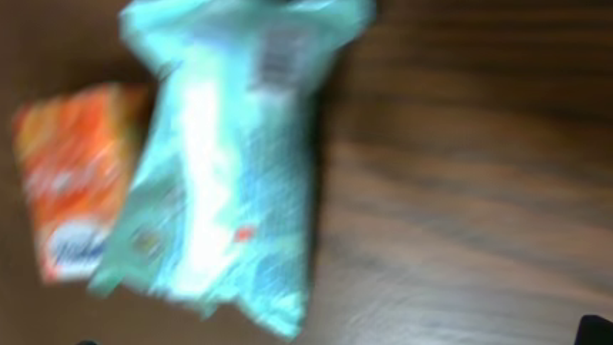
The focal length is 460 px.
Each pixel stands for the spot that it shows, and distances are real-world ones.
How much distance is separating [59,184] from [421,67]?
5.64 inches

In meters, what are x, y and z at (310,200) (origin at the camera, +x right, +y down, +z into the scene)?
(0.002, 0.011, 0.173)

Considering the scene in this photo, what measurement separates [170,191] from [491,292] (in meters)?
0.113

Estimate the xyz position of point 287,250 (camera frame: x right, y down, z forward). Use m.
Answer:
(-0.006, 0.027, 0.156)

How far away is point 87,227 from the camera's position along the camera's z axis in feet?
0.590

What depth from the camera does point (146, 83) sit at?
20.4cm

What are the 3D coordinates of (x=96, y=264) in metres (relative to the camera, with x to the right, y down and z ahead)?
(-0.080, 0.036, 0.179)

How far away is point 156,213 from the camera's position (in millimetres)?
161

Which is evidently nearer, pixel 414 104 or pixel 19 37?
pixel 414 104

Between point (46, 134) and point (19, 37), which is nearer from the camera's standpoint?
point (46, 134)

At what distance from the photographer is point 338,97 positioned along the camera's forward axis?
17.0 cm

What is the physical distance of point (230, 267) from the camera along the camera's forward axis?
0.152 m

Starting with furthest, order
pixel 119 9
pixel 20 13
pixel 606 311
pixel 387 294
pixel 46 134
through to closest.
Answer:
pixel 20 13 > pixel 119 9 > pixel 46 134 > pixel 387 294 > pixel 606 311

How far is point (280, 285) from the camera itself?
0.160m

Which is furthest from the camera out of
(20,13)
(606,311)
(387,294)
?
(20,13)

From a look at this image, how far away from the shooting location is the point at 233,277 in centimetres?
15.4

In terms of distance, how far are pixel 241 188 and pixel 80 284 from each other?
0.132 m

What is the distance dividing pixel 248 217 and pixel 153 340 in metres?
0.104

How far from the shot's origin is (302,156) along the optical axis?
0.154 metres

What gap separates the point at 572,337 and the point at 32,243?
246 millimetres

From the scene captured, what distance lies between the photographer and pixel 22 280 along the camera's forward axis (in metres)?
0.244

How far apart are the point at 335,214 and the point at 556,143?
7.8 centimetres

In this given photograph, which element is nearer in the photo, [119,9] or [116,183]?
[116,183]
